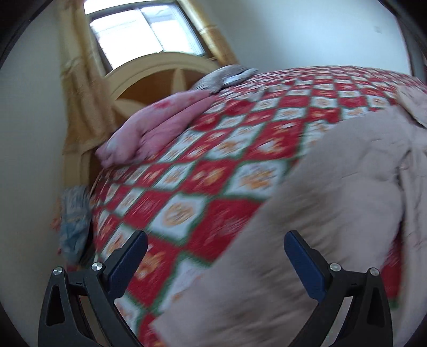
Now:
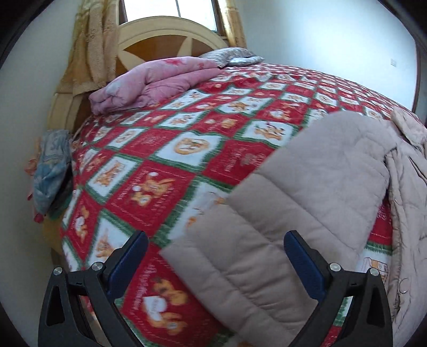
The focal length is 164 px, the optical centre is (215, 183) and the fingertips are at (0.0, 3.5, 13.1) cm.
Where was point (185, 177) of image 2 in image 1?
[172, 251]
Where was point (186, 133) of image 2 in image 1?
[175, 196]
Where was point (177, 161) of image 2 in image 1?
[166, 233]
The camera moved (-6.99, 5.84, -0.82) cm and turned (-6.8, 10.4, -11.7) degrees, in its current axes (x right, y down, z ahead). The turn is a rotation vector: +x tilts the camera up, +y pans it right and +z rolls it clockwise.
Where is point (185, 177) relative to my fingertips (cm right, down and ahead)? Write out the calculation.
Match in image 1: (172, 251)
Lens distortion: too large to triangulate
Depth ≈ 19.9 cm
Right of the camera = (x - centre x) * depth / focal length = (185 - 215) * 19.9 / 164 = -3.6 cm
Down from the camera = (y - centre y) * depth / focal length = (177 - 183) * 19.9 / 164 = -0.7 cm
From the fingertips = (right, down, depth) - fingertips = (-3.6, -0.7, 19.9) - (0.0, 3.5, 13.1) = (-3.6, -4.2, 6.8) cm
Is that point where the fingertips would close? no
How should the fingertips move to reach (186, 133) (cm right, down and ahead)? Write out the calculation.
Match in image 1: (175, 196)
Lens distortion: small
Without the rotation = (175, 196) rotated by (6.8, -10.4, 11.7) degrees = (142, 165)
Disparity in x = 142 - 186 = -44 px
Pixels from centre = 142 - 215 = -73 px
Depth = (focal length * move right - pixels from centre * move ahead) / disparity = (164 * (-6.99) - (-73) * (-0.82)) / (-44) = (-1146.36 - 59.86) / (-44) = -1206.22 / (-44) = 27.4 cm
Right of the camera ≈ -5.0 cm
Down from the camera ≈ -8.7 cm
From the fingertips = (right, down, depth) - fingertips = (-5.0, -8.7, 27.4) - (0.0, 3.5, 13.1) = (-5.0, -12.2, 14.3) cm
Is that point where the fingertips would close? no
